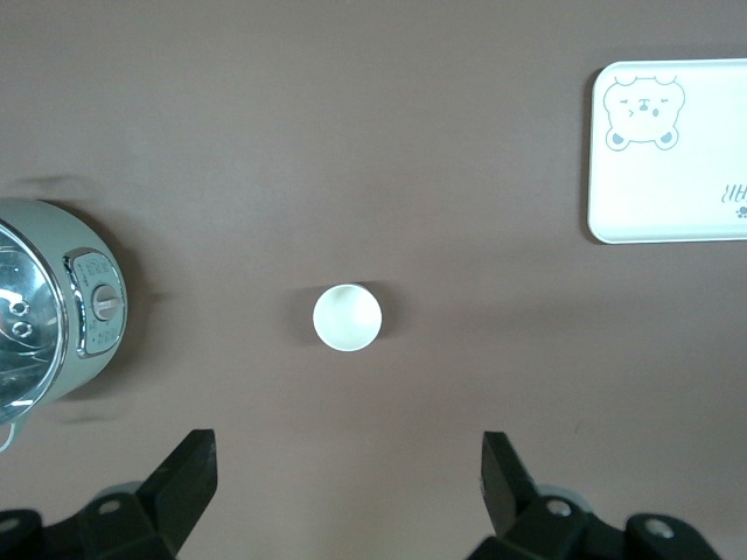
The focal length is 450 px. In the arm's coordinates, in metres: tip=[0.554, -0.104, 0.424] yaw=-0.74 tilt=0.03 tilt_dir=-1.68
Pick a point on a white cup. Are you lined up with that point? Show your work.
White cup: pixel (346, 312)
Going straight down, the gripper lands at: (363, 298)
Gap right in the image ≈ -0.023 m
Gap up in the image ≈ -0.018 m
Image right, in the arm's axes = (cos(yaw), sin(yaw)) = (cos(-0.74), sin(-0.74)) = (0.738, -0.674)
Image up, in the arm's axes = (-sin(yaw), cos(yaw)) = (0.674, 0.738)
Move = gap right × image right + gap up × image up = -0.023 × (0.738, -0.674) + (-0.018) × (0.674, 0.738) = (-0.029, 0.002) m
Target = tip + move = (0.554, -0.104) + (-0.029, 0.002) = (0.525, -0.102) m
Length of the move = √((-0.029)² + 0.002²) = 0.029 m
Lined up (within 0.02 m)? 0.029 ≥ 0.02, so no
